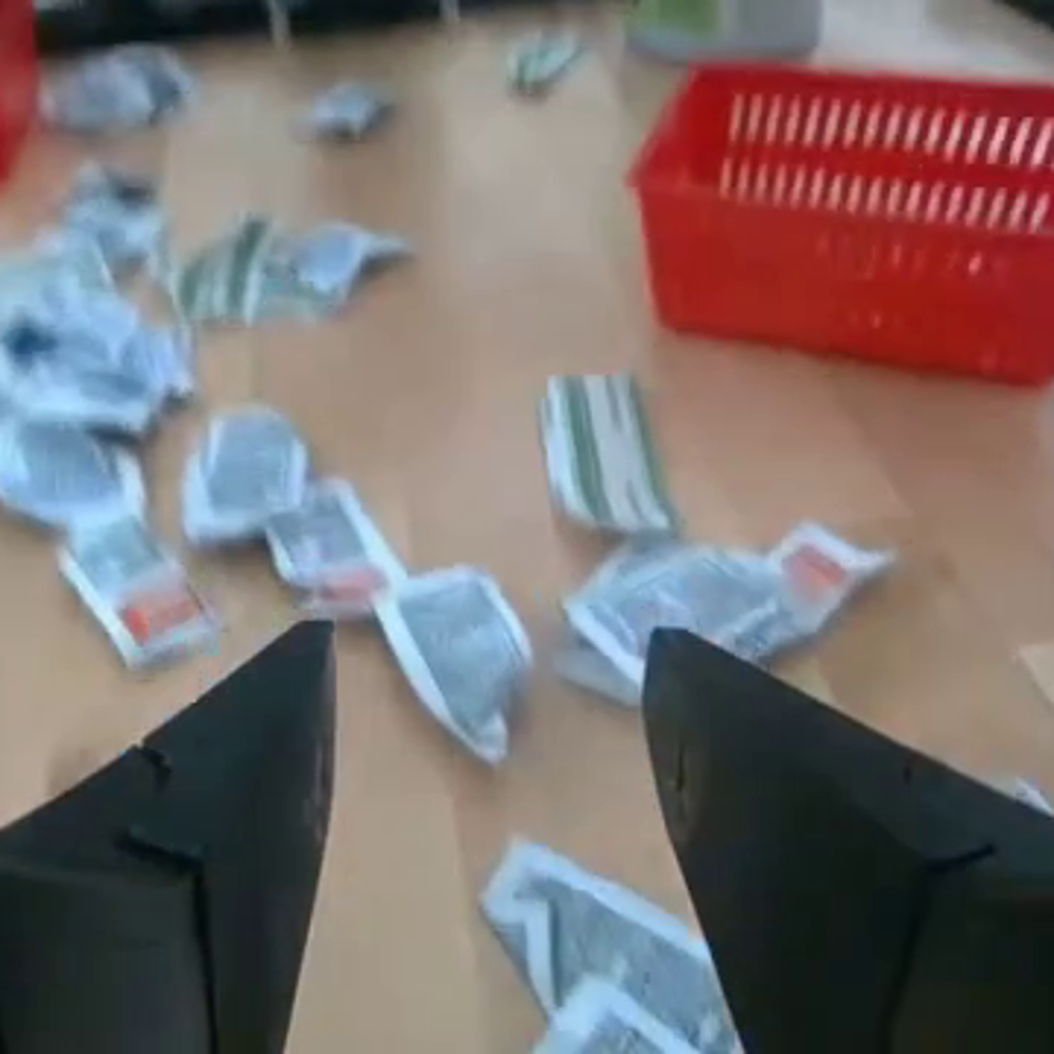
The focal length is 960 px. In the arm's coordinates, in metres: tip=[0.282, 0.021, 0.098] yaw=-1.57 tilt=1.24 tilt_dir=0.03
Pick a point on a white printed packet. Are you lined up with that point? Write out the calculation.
White printed packet: pixel (449, 619)
Going straight down, the gripper lands at: (512, 1030)
Offset right in the picture ≈ -0.008 m
Offset up in the picture ≈ 0.100 m
Picture right, in the arm's axes = (cos(yaw), sin(yaw)) = (cos(-1.57), sin(-1.57)) = (0.001, -1.000)
Picture up, in the arm's axes = (-sin(yaw), cos(yaw)) = (1.000, 0.001)
Move = offset right × picture right + offset up × picture up = -0.008 × (0.001, -1.000) + 0.100 × (1.000, 0.001) = (0.100, 0.008) m
New position = tip + move = (0.282, 0.021) + (0.100, 0.008) = (0.382, 0.029) m
Length of the move = √(0.100² + 0.008²) = 0.100 m
Lined up (within 0.02 m)? 0.100 ≥ 0.02, so no
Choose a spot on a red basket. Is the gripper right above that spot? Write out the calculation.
Red basket: pixel (912, 221)
Going straight down, the gripper lands at: (512, 1030)
Offset right in the picture ≈ 0.132 m
Offset up in the picture ≈ 0.196 m
Picture right, in the arm's axes = (cos(yaw), sin(yaw)) = (cos(-1.57), sin(-1.57)) = (0.001, -1.000)
Picture up, in the arm's axes = (-sin(yaw), cos(yaw)) = (1.000, 0.001)
Move = offset right × picture right + offset up × picture up = 0.132 × (0.001, -1.000) + 0.196 × (1.000, 0.001) = (0.196, -0.132) m
New position = tip + move = (0.282, 0.021) + (0.196, -0.132) = (0.478, -0.111) m
Length of the move = √(0.196² + (-0.132)²) = 0.236 m
Lined up (within 0.02 m)? 0.236 ≥ 0.02, so no
